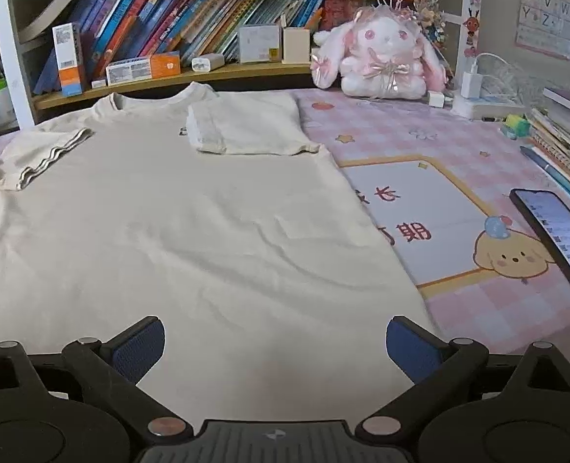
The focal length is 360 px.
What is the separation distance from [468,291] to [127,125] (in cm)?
51.0

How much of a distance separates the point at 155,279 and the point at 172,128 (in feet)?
1.003

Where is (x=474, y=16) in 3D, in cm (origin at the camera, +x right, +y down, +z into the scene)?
(41.1, -46.0, 60.8)

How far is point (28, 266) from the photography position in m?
0.268

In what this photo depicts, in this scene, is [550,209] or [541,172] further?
[541,172]

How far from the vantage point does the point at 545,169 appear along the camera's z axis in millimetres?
416

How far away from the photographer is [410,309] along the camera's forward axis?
0.234 metres

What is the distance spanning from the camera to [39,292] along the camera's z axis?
0.245m

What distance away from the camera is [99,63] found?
61.4 centimetres

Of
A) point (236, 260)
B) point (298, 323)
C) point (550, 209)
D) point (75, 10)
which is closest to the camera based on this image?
point (298, 323)

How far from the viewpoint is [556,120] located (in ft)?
1.324

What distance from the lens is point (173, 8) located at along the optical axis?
0.589 meters

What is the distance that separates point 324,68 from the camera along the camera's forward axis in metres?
0.607

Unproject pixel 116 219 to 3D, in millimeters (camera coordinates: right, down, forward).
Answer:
(-160, -12, 323)

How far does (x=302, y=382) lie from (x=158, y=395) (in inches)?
3.31

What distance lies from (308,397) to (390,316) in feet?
0.260

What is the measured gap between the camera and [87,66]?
610 mm

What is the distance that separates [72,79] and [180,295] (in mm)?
556

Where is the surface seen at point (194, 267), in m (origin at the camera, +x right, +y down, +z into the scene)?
(-0.069, 0.028, 0.271)

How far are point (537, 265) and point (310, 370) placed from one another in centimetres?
23.4

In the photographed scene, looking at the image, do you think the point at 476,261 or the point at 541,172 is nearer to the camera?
the point at 476,261

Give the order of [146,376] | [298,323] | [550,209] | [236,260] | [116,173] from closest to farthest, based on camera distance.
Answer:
[146,376] → [298,323] → [236,260] → [550,209] → [116,173]

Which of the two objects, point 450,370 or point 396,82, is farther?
point 396,82
